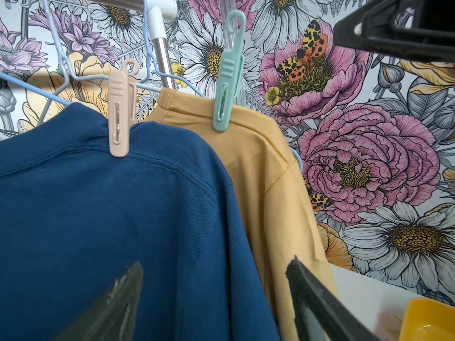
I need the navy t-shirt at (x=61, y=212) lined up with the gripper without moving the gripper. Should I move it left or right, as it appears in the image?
Right.
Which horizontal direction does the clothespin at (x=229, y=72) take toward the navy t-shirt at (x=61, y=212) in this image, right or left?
Left.
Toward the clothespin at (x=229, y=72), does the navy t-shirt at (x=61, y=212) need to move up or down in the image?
Up.
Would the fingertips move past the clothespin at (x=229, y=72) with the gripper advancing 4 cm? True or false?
False.
